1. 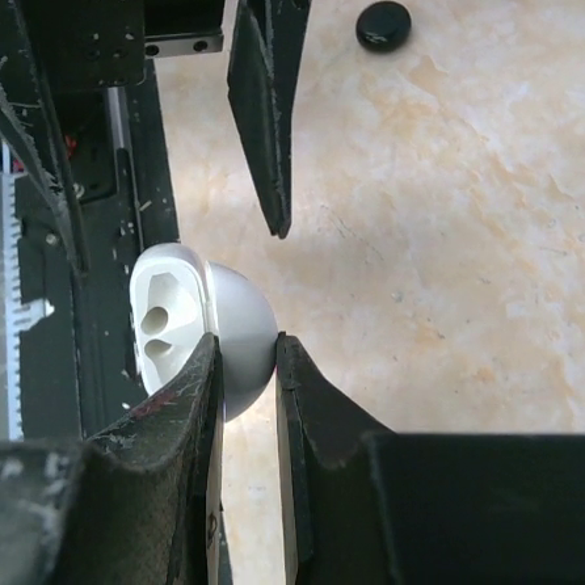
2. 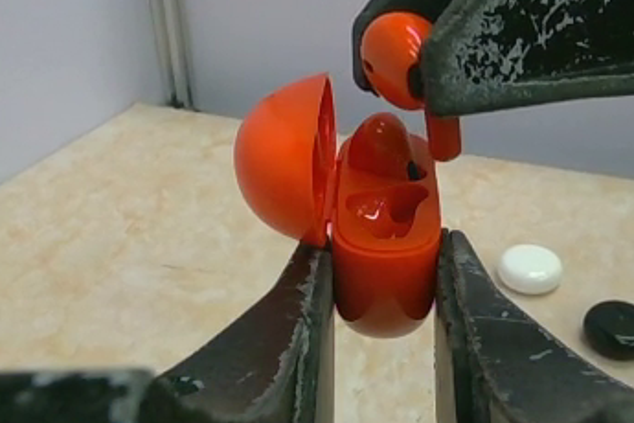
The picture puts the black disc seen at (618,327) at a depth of 485 millimeters.
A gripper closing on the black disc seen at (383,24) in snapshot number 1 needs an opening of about 48 millimeters.
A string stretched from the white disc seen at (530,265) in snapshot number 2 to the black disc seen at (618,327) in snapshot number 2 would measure 86 millimeters.
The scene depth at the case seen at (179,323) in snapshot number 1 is 147 millimeters.
